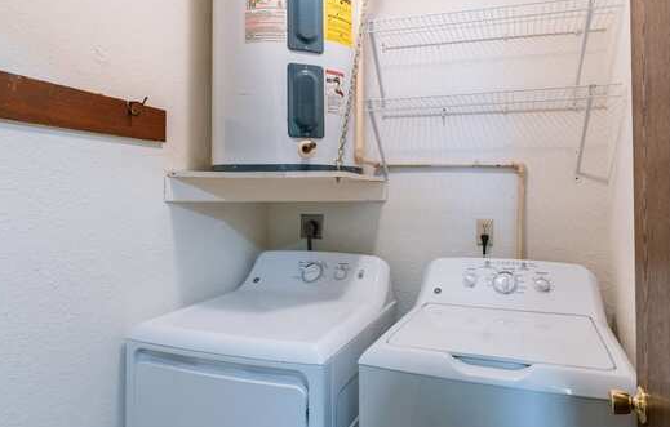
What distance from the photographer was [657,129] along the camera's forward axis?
2.25ft

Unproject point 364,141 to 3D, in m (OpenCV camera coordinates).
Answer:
(0.13, -0.32, 2.05)

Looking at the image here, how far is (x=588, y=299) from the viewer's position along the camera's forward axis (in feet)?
4.88

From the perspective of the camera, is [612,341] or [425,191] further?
[425,191]

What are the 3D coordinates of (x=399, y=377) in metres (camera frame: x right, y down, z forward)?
(0.15, 0.39, 1.08)

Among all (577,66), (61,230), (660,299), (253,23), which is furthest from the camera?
(577,66)

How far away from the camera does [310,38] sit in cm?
145

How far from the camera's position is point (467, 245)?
75.1 inches

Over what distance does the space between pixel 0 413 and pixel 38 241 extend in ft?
1.31

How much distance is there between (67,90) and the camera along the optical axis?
1158 millimetres

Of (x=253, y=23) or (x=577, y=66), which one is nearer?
(x=253, y=23)

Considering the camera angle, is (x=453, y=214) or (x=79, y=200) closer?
(x=79, y=200)

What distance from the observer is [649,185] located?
73 cm

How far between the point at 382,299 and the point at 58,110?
119cm

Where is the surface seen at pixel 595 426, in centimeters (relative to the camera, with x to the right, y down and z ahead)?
(54, 44, 94)

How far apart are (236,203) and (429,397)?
115cm

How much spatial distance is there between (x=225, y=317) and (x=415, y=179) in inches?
40.1

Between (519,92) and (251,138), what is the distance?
3.55 ft

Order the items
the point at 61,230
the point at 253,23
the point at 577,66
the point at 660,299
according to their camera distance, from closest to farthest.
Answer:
the point at 660,299 → the point at 61,230 → the point at 253,23 → the point at 577,66

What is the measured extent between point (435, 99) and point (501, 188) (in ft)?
1.53

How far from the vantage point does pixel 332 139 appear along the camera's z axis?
1513 mm

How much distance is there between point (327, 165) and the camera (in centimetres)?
149

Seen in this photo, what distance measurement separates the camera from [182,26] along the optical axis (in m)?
1.59
